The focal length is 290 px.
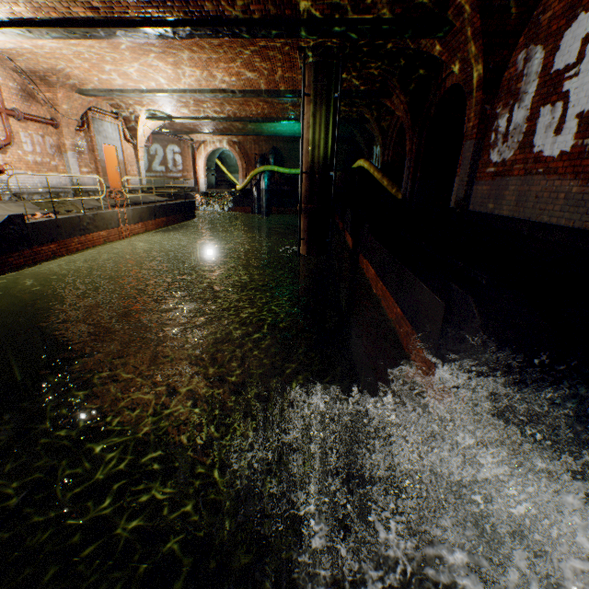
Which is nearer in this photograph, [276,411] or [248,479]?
[276,411]

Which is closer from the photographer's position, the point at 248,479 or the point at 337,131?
the point at 248,479

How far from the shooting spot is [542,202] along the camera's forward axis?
492 centimetres

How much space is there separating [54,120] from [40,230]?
19.4ft

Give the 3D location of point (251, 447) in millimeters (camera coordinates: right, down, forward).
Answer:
(-1111, 3978, 7645)

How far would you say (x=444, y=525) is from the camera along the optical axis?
3.17m

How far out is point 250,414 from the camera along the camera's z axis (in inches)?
348

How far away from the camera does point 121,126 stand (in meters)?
15.5

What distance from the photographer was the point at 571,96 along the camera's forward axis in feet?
14.6

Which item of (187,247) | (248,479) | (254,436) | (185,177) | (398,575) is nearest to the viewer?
(398,575)

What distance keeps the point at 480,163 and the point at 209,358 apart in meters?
10.7

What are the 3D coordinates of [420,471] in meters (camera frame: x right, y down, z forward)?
(1.14, 1.61, 2.67)

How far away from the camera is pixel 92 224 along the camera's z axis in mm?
10898

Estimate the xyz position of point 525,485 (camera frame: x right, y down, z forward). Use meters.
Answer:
(1.51, 1.25, 1.93)

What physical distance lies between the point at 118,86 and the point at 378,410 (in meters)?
14.1

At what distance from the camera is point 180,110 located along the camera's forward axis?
15156mm

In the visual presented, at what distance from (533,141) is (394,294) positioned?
3.64m

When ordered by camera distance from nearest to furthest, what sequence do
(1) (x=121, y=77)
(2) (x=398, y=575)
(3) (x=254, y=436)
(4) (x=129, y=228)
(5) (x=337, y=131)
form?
1. (2) (x=398, y=575)
2. (3) (x=254, y=436)
3. (5) (x=337, y=131)
4. (1) (x=121, y=77)
5. (4) (x=129, y=228)

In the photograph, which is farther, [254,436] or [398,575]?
[254,436]

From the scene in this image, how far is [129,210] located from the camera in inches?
513

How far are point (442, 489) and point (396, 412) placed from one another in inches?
37.1

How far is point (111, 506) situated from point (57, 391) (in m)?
4.35

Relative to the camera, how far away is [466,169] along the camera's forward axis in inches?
279
